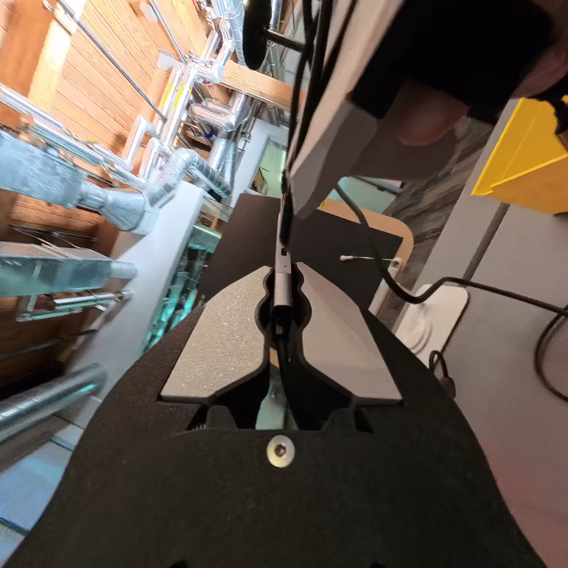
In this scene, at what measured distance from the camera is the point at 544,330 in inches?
10.33

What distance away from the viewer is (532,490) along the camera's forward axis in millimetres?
219

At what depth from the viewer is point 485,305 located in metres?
0.361

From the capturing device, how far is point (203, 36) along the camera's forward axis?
245.5 centimetres

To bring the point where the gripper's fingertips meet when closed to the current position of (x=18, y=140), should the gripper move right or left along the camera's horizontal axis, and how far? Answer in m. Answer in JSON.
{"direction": "left", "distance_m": 1.570}

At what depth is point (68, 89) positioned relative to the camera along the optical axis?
2054 millimetres

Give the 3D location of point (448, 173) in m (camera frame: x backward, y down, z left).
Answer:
(-2.450, -1.139, -1.689)

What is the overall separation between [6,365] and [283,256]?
12.899ft

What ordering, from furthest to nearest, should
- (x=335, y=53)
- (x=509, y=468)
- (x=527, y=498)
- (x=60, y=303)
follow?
1. (x=60, y=303)
2. (x=509, y=468)
3. (x=527, y=498)
4. (x=335, y=53)

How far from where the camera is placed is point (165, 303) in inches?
144.50

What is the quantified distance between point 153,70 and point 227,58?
0.934 m

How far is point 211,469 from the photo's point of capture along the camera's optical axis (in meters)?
0.047

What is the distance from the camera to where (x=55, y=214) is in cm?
238.6

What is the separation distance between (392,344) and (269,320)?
2.05 inches

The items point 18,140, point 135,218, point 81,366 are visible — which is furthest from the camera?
point 81,366

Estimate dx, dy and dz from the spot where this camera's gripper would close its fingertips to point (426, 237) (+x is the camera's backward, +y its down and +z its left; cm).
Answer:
(-217.0, -44.7, -138.7)

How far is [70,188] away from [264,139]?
304.1 cm

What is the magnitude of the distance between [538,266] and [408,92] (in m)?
0.367

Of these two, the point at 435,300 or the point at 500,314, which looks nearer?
the point at 500,314

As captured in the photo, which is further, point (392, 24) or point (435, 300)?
point (435, 300)

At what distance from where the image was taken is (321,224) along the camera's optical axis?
463 millimetres

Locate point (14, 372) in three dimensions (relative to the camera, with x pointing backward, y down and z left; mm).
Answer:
(-2661, 983, 3011)

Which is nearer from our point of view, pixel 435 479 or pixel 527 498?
pixel 435 479

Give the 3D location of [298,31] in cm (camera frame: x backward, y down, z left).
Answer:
(-419.0, -443.9, -25.2)

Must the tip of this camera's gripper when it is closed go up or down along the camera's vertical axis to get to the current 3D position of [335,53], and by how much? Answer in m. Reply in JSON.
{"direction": "up", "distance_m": 0.083}

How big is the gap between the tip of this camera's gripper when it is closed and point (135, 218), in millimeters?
2919

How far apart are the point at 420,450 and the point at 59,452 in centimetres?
401.1
